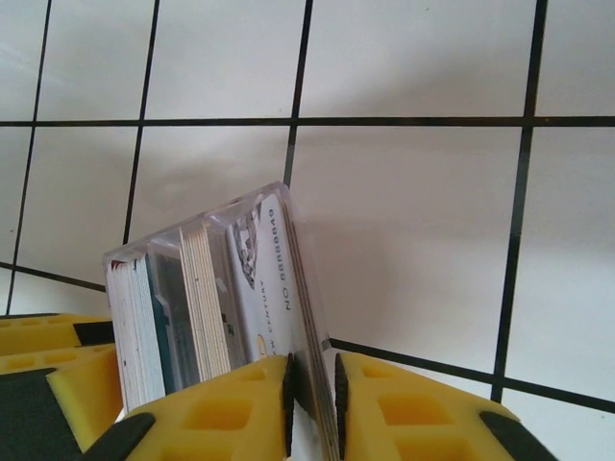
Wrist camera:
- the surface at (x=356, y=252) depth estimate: 0.17 m
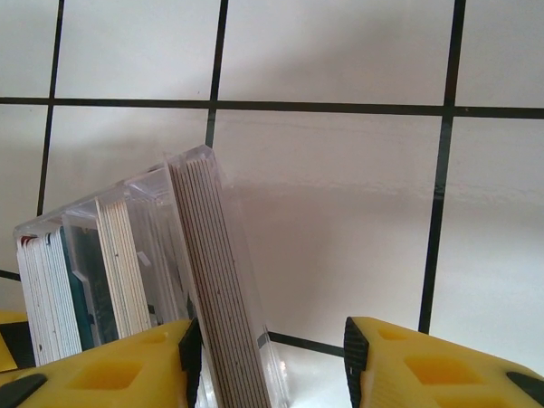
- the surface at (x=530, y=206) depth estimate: 0.13 m
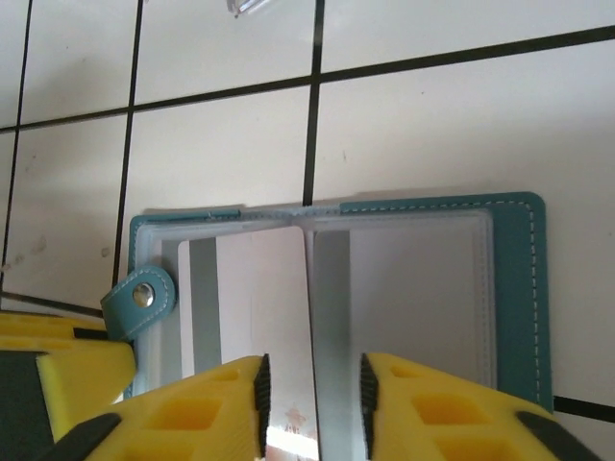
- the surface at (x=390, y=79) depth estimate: 0.13 m
